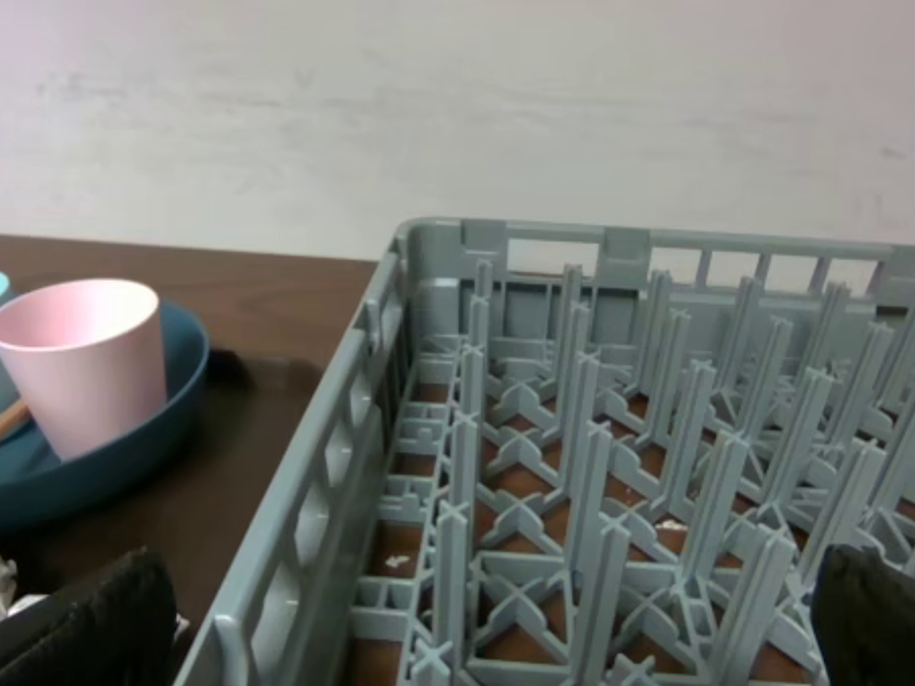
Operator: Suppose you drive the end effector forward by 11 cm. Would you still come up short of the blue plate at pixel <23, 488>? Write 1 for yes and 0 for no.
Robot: 1
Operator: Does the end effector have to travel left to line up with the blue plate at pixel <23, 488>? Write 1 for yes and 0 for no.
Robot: 1
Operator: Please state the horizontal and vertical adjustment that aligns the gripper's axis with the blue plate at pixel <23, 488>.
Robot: 19.8 cm to the left, then 9.6 cm down
